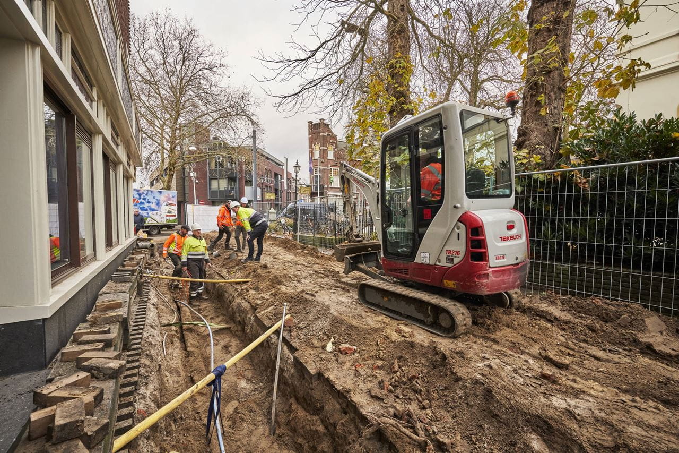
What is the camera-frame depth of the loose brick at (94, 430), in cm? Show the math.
Opposite edges: (97, 417), (89, 449)
Real span parallel to the image plane ≈ 18.1 cm
Span in the image = √((97 - 89)² + (449 - 417)²) = 33 px
Focal length ≈ 320 px
Depth = focal length · real span / span in the image = 320 · 18.1 / 33 = 175.5 cm
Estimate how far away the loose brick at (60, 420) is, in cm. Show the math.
Opposite edges: (28, 431), (86, 414)
Real span parallel to the image plane ≈ 31.5 cm
Span in the image = √((86 - 28)² + (431 - 414)²) = 60 px
Depth = focal length · real span / span in the image = 320 · 31.5 / 60 = 168.0 cm
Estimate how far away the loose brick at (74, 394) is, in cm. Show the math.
Opposite edges: (46, 396), (103, 396)
Real span parallel to the image plane ≈ 34.7 cm
Span in the image = 103 - 46 = 57 px
Depth = focal length · real span / span in the image = 320 · 34.7 / 57 = 194.8 cm
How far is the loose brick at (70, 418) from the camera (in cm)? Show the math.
Opposite edges: (68, 400), (68, 440)
Real span parallel to the image plane ≈ 20.9 cm
Span in the image = 440 - 400 = 40 px
Depth = focal length · real span / span in the image = 320 · 20.9 / 40 = 167.2 cm
